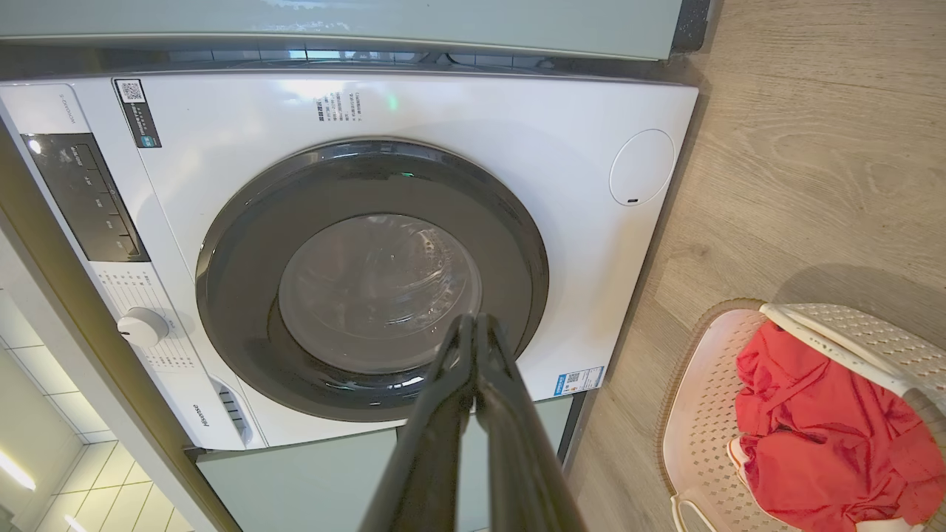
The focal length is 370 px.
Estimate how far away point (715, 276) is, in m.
0.541
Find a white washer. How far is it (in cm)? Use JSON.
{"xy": [355, 117], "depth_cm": 42.8}
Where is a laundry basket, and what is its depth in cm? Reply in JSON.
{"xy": [686, 414], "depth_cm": 46.3}
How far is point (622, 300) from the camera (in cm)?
68.7
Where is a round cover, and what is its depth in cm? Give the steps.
Location: (642, 167)
Endpoints: (629, 205), (656, 129)
Size in the image = √((656 - 629)² + (205 - 129)²) = 81 px
Physical size ≈ 11.8 cm
Depth = focal length × physical size / size in the image = 370 × 11.8 / 81 = 53.9 cm
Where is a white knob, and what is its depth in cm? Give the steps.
Location: (143, 326)
Endpoints: (127, 311), (158, 342)
Size in the image = √((158 - 127)² + (342 - 311)²) = 44 px
Physical size ≈ 5.6 cm
Depth = focal length × physical size / size in the image = 370 × 5.6 / 44 = 47.1 cm
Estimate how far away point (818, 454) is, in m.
0.350
